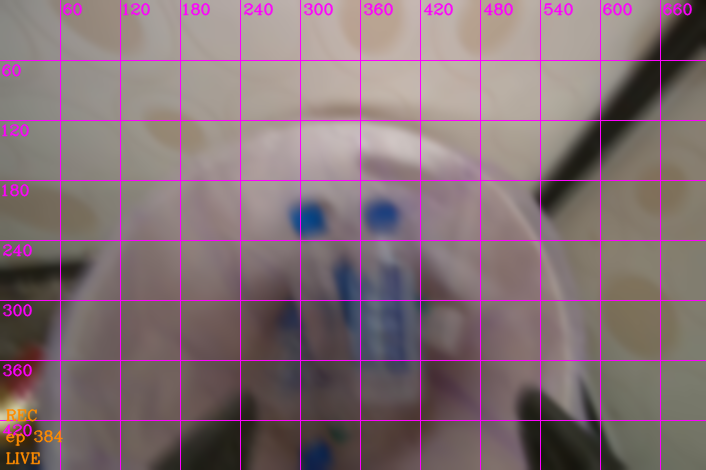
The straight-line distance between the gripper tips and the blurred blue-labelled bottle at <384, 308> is 6.1 inches.
